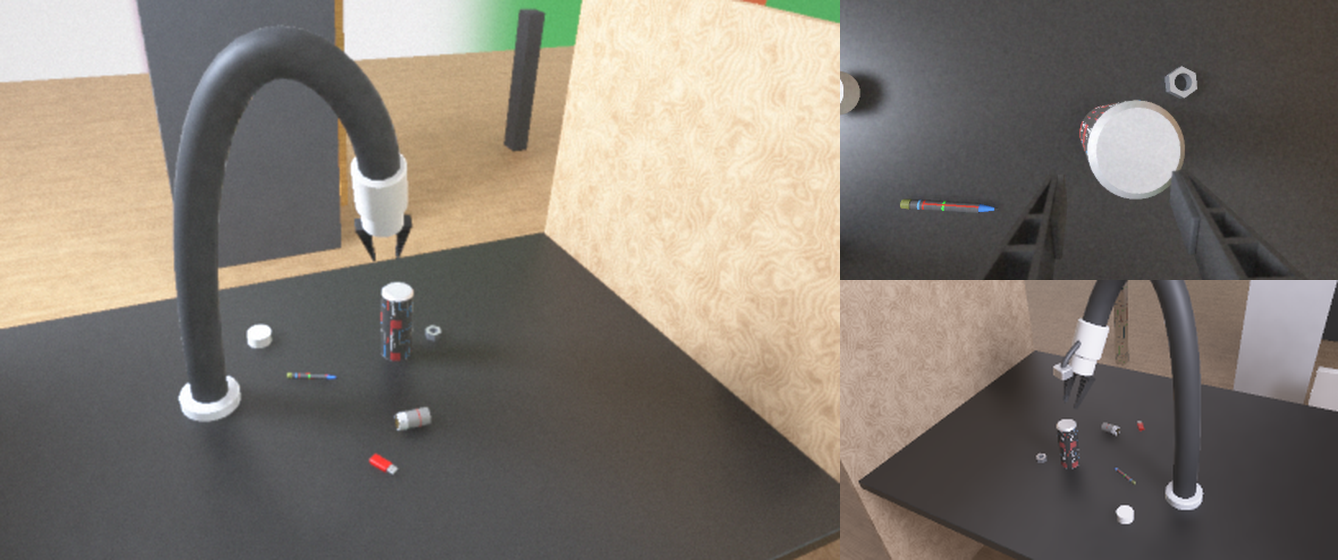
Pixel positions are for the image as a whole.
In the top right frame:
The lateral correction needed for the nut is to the right.
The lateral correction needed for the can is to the right.
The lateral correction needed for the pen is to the left.
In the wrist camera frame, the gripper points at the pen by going down.
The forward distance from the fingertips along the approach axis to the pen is 14.4 cm.
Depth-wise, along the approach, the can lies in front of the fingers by 6.3 cm.
